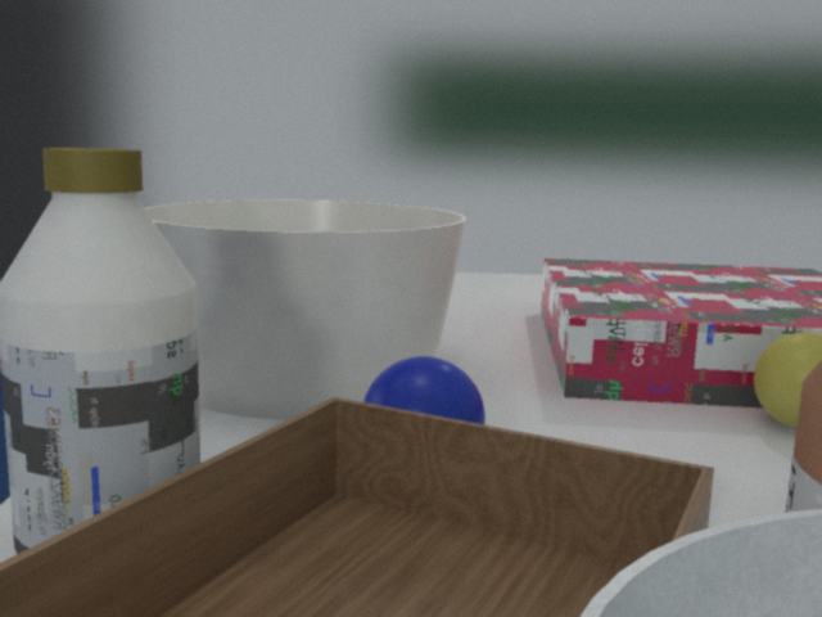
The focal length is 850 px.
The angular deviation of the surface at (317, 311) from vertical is 10°.
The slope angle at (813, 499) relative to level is 90°.
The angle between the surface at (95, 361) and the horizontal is 90°.
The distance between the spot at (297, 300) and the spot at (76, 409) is 18.7 cm.
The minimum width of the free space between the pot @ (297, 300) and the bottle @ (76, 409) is 11.6 cm.
